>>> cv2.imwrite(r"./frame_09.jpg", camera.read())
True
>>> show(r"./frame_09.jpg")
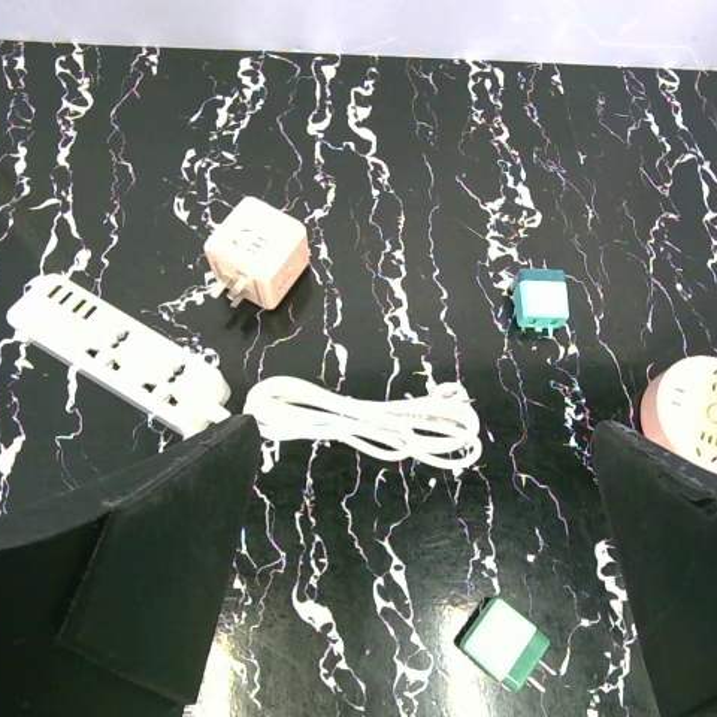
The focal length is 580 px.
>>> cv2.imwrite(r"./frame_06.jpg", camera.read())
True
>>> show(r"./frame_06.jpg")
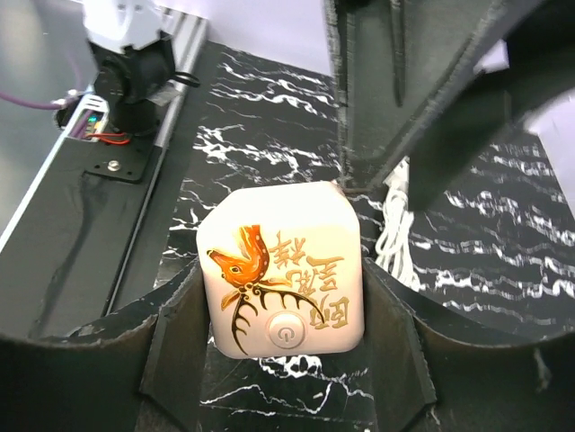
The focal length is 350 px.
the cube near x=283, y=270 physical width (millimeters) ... 53
